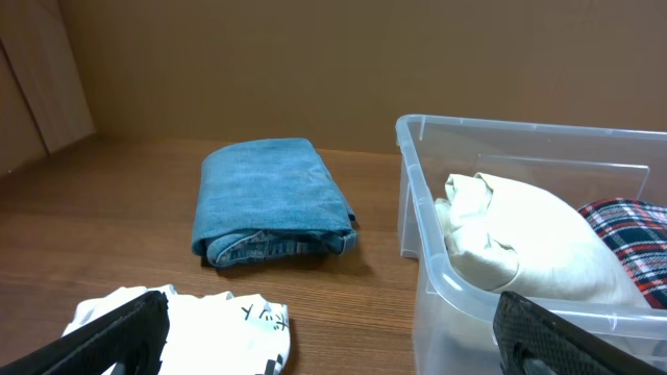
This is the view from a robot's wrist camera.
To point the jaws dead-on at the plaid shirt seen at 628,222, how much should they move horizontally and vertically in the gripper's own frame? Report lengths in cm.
Right 29.0 cm, then down 10.3 cm
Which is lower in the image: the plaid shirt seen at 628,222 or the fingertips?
The fingertips
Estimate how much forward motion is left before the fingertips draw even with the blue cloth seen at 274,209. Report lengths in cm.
About 24.1 cm
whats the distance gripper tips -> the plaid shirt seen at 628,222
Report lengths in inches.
About 14.7 in
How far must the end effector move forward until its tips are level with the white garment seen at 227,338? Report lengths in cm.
About 10.0 cm
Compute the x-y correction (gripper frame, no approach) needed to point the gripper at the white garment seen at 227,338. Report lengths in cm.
Left 7.7 cm, then down 13.2 cm
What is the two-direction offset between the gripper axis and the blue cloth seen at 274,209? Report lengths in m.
Left 0.063 m, then down 0.106 m
